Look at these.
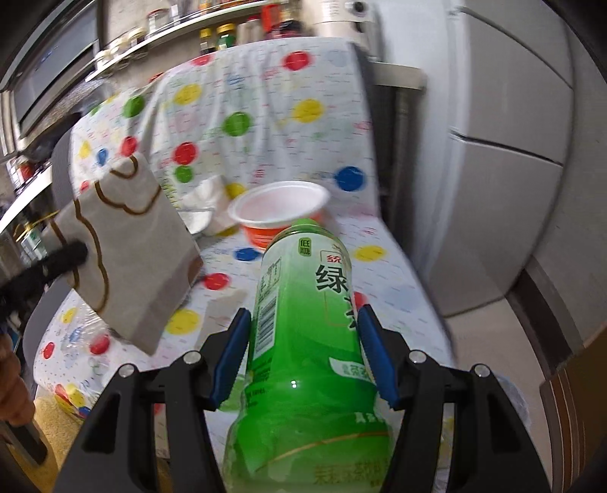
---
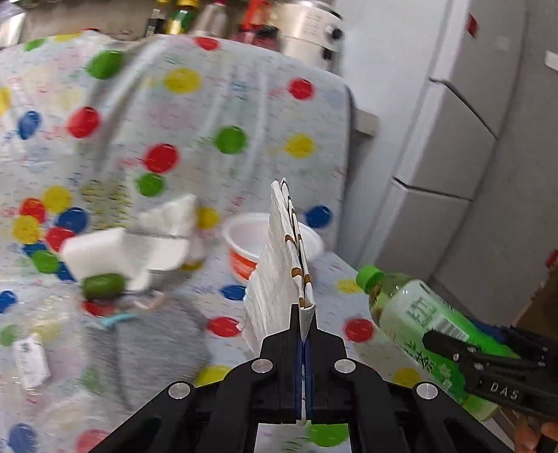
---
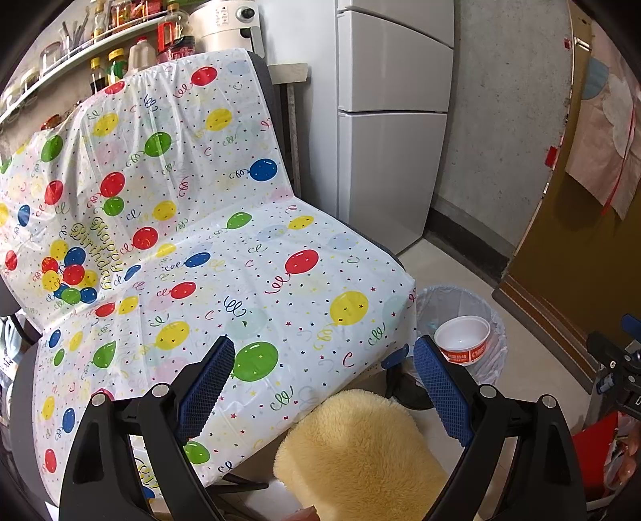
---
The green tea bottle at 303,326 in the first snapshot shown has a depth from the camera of 9.0 cm.
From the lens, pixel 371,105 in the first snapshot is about 31.2 cm away.
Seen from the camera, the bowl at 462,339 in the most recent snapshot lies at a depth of 52.3 cm.
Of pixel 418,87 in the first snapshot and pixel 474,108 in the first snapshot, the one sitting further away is pixel 418,87 in the first snapshot.
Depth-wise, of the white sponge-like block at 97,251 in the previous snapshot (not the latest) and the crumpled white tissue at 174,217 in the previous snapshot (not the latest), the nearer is the white sponge-like block.
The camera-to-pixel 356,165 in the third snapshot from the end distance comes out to 36.0 cm.
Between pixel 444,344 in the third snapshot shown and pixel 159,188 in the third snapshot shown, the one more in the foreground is pixel 159,188 in the third snapshot shown.
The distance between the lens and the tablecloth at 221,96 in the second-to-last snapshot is 34.3 cm.
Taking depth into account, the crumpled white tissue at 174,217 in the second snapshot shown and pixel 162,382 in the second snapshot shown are 23.6 cm apart.
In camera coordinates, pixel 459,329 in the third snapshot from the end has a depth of 65.2 cm.
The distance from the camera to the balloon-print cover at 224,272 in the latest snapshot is 34.0 cm.
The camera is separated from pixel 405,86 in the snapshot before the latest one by 51.3 cm.
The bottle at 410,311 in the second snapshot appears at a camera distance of 20.2 cm.
